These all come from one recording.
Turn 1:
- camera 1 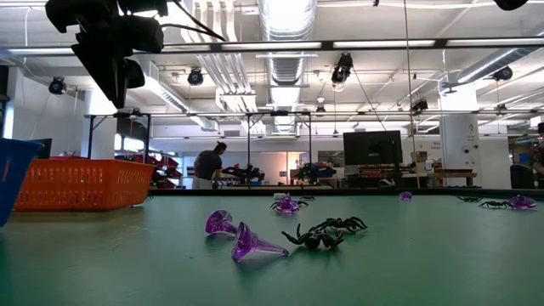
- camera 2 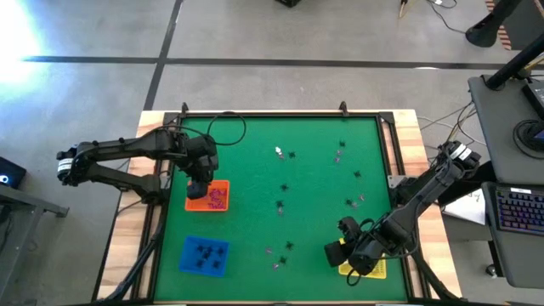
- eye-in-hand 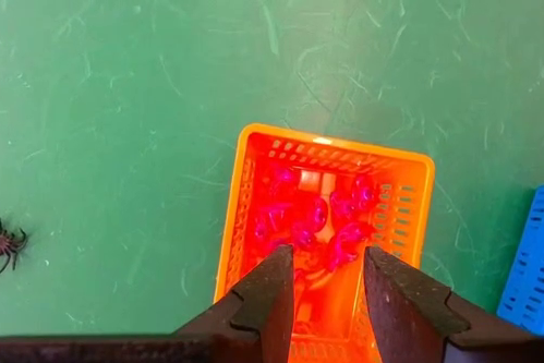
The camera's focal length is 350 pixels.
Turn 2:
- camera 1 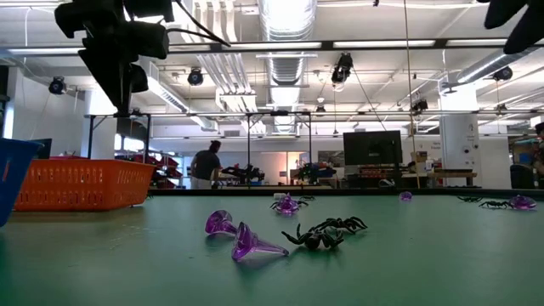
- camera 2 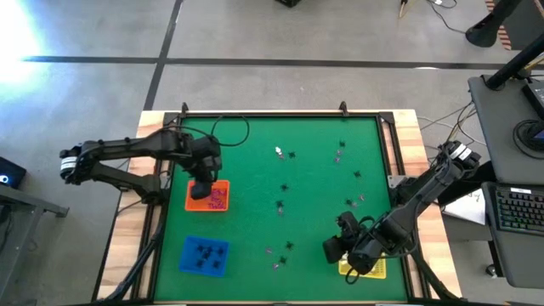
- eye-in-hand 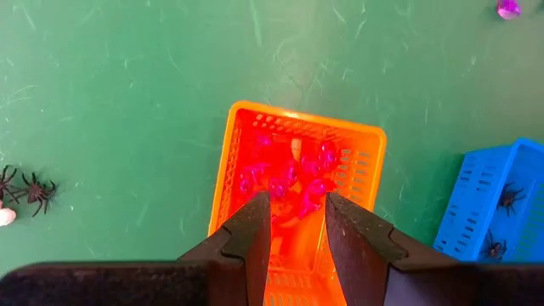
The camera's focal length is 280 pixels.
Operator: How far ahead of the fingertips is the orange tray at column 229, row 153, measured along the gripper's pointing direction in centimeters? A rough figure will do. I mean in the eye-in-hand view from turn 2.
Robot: 8 centimetres
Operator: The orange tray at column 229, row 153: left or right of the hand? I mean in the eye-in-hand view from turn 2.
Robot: left
